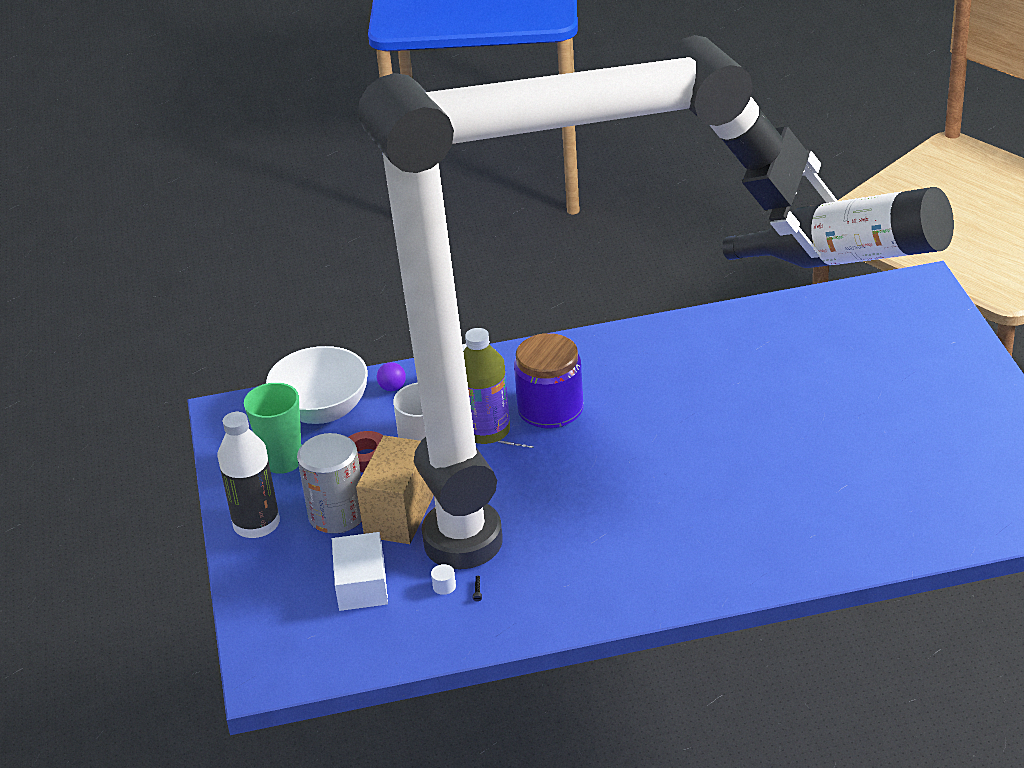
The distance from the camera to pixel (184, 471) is three hundred fifty-five centimetres.
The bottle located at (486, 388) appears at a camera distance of two hundred forty centimetres.
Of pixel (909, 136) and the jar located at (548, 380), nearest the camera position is the jar located at (548, 380).
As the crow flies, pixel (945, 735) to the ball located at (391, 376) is one hundred nine centimetres.
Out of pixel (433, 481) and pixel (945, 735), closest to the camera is pixel (433, 481).
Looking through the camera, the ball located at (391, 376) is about two hundred fifty-three centimetres away.
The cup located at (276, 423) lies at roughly two hundred thirty-eight centimetres from the camera.
